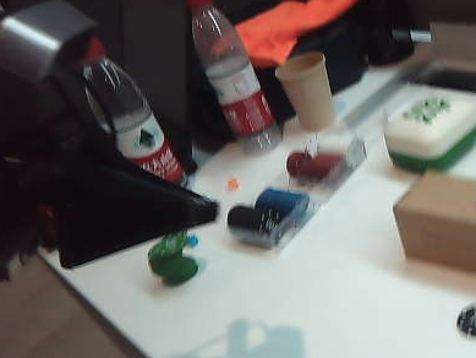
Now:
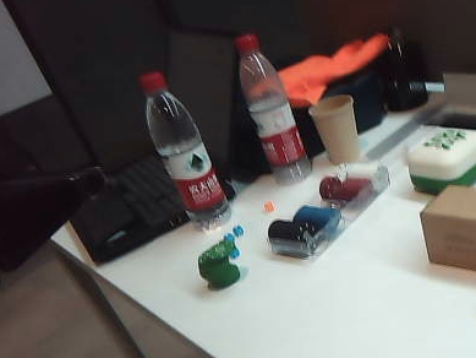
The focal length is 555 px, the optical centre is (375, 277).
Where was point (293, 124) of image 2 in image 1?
[257, 88]
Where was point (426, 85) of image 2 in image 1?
[412, 33]
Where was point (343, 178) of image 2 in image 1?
[313, 153]
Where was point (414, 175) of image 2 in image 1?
[392, 151]
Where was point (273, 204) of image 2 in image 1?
[237, 180]
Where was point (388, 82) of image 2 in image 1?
[368, 32]
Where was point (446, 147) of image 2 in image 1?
[427, 121]
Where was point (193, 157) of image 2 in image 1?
[142, 133]
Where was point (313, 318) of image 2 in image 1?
[275, 326]
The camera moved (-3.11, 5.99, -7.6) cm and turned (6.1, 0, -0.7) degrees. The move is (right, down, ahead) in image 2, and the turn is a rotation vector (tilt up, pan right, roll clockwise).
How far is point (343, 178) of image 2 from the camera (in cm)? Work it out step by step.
In image 1: (313, 153)
Lens distortion: small
Without the rotation = (313, 153) rotated by (-6.1, 0, 0.7) degrees = (315, 213)
Parallax in y = 213 - 178 = 35 px
Pixels from centre = 213 - 277 = -64 px
Depth = (focal length * move down - pixels from centre * move ahead) / parallax = (555 * 5.99 - (-64) * (-7.6)) / 35 = (3324.45 - 486.4) / 35 = 2838.05 / 35 = 81.1 cm
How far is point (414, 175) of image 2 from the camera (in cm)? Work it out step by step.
In image 1: (392, 151)
Lens distortion: small
Without the rotation = (392, 151) rotated by (-6.1, 0, 0.7) degrees = (393, 212)
Parallax in y = 212 - 175 = 37 px
Pixels from centre = 212 - 277 = -65 px
Depth = (focal length * move down - pixels from centre * move ahead) / parallax = (555 * 5.99 - (-65) * (-7.6)) / 37 = (3324.45 - 494) / 37 = 2830.45 / 37 = 76.5 cm
